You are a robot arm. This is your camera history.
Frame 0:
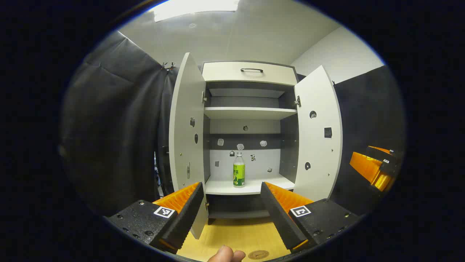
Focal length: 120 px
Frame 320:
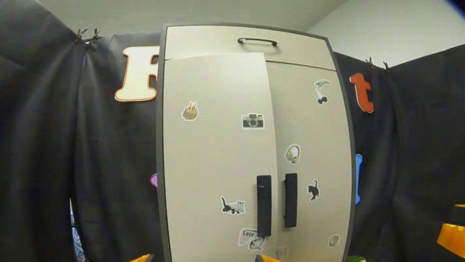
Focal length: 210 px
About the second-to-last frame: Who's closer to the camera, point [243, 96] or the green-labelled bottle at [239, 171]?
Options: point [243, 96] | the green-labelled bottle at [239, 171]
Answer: the green-labelled bottle at [239, 171]
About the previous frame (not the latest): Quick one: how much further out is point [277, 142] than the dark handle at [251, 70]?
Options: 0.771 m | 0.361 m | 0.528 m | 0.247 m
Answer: 0.247 m
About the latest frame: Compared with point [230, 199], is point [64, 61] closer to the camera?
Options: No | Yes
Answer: No
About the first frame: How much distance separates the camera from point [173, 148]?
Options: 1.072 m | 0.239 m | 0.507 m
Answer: 0.239 m
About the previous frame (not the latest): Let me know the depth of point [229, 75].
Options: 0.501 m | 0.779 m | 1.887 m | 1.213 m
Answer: 0.501 m
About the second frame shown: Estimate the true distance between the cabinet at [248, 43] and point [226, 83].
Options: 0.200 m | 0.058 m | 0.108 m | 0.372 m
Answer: 0.200 m
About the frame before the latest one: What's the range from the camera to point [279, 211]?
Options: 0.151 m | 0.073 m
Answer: 0.073 m
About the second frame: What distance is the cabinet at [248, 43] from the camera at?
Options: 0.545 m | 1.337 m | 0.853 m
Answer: 0.545 m
